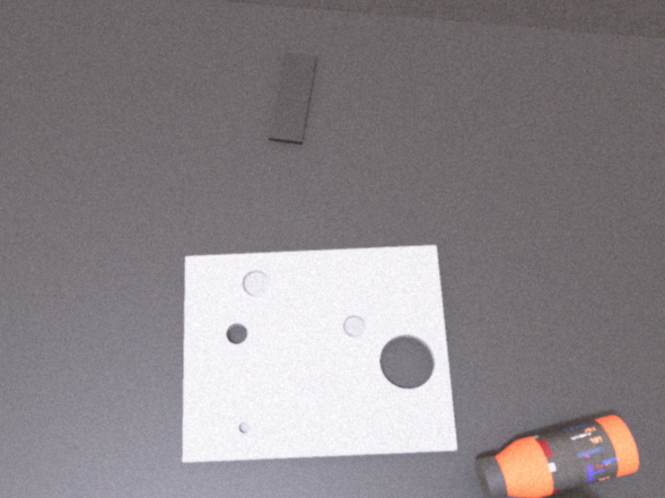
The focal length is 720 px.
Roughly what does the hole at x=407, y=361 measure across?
1.7 in.
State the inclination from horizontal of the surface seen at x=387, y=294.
0 degrees.
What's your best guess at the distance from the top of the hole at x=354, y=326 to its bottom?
0.3 in.
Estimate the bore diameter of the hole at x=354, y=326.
0.7 in.
